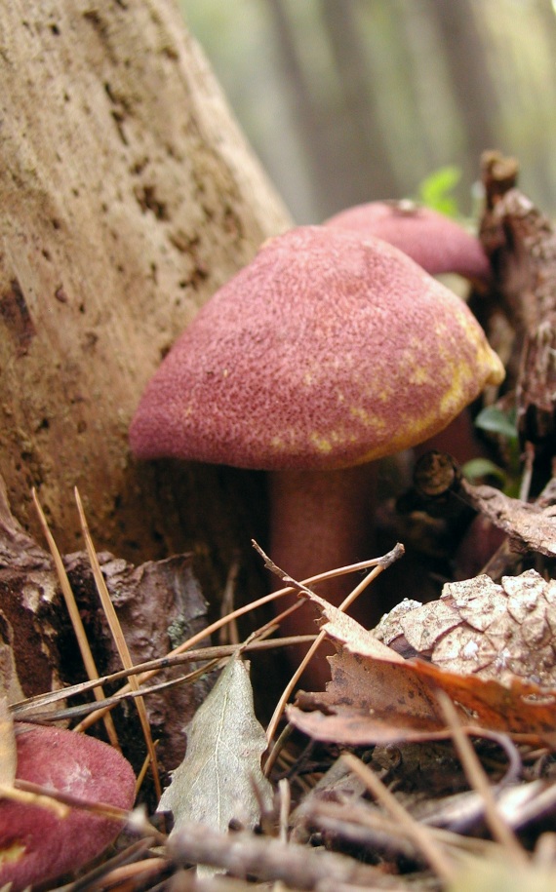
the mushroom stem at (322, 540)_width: 0.02 m
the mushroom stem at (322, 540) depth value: 0.20 m
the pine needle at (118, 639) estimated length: 0.06 m
